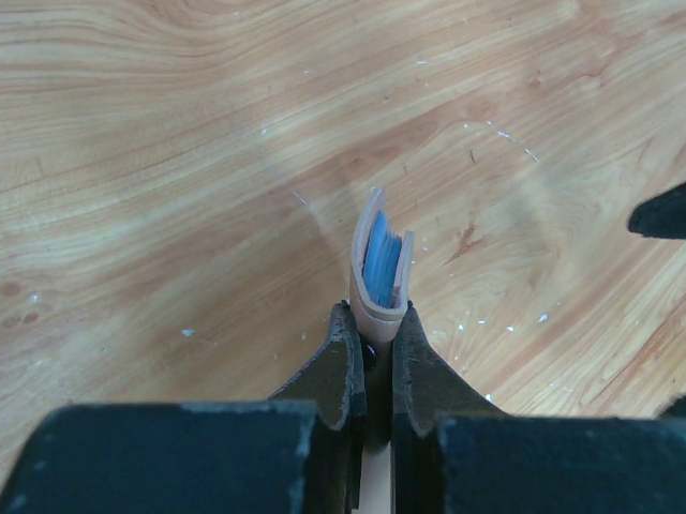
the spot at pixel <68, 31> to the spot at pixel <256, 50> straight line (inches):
2.7
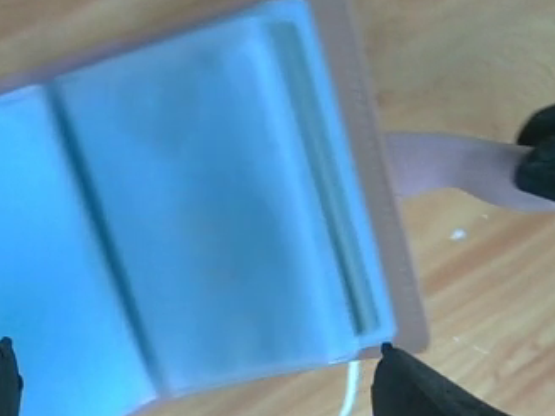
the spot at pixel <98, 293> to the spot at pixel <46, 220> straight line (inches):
1.0
